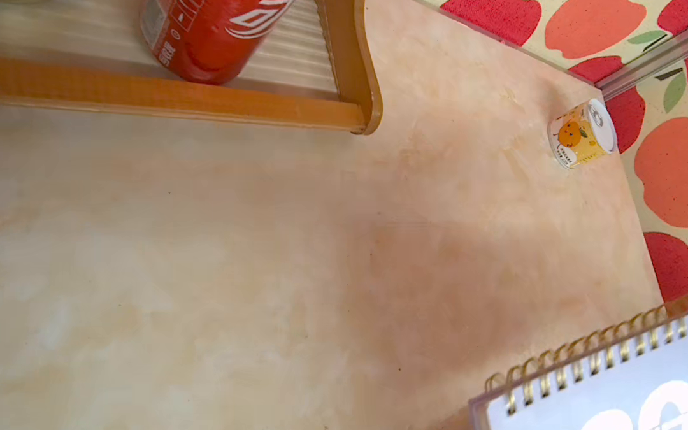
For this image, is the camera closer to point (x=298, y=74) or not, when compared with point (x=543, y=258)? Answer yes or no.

yes

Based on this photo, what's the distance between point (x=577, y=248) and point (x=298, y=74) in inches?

16.4

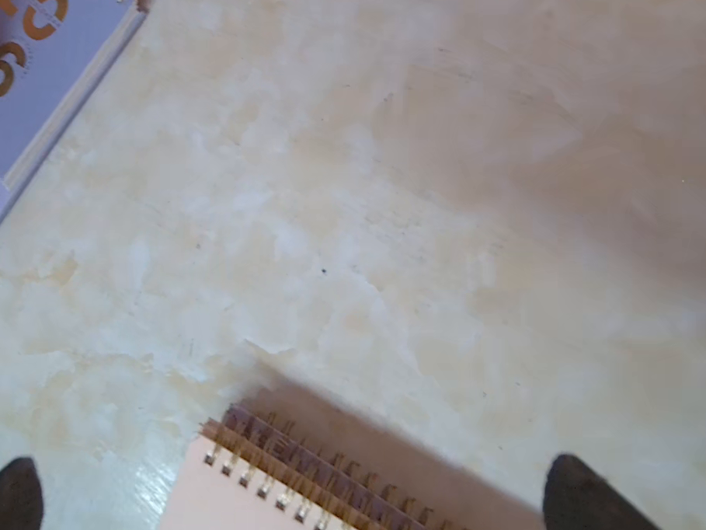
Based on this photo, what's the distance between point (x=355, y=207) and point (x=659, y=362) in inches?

5.4

